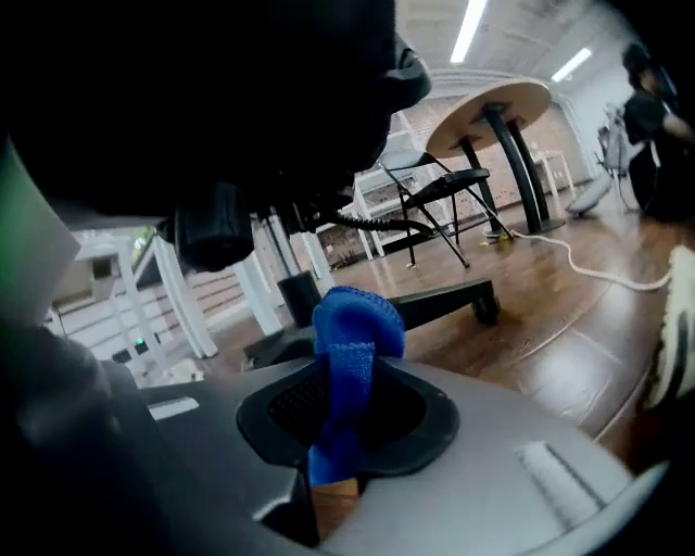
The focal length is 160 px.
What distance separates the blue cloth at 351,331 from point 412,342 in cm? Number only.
31.1
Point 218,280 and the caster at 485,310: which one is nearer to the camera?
caster at 485,310
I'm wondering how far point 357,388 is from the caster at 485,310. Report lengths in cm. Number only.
33.8
